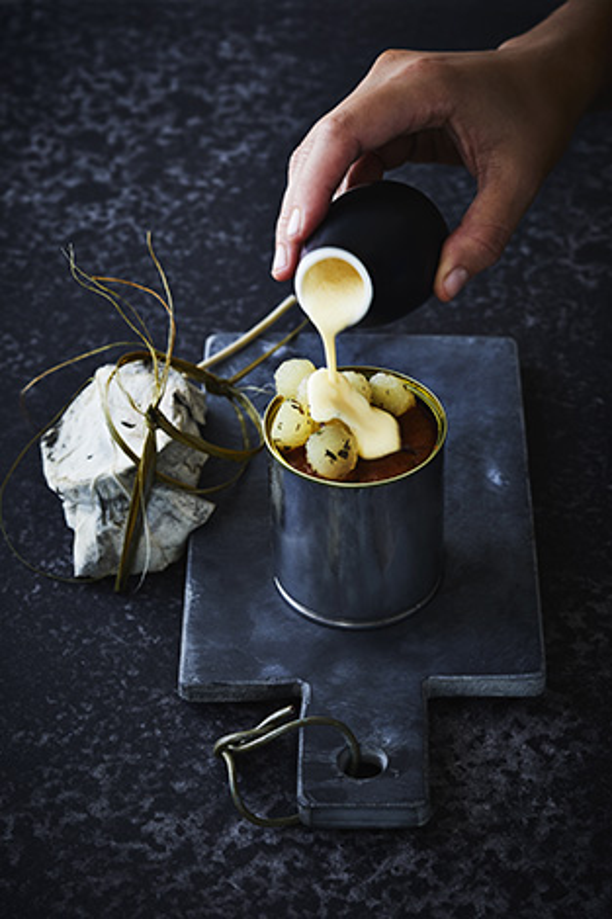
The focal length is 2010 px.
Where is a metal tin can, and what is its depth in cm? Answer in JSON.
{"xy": [358, 534], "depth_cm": 93.3}
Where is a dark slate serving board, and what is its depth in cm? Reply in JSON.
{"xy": [409, 650], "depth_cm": 95.4}
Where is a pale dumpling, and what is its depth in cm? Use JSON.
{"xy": [333, 450], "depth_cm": 92.3}
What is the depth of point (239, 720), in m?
0.944
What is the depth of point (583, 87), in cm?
107.4
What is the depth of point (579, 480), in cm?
105.0
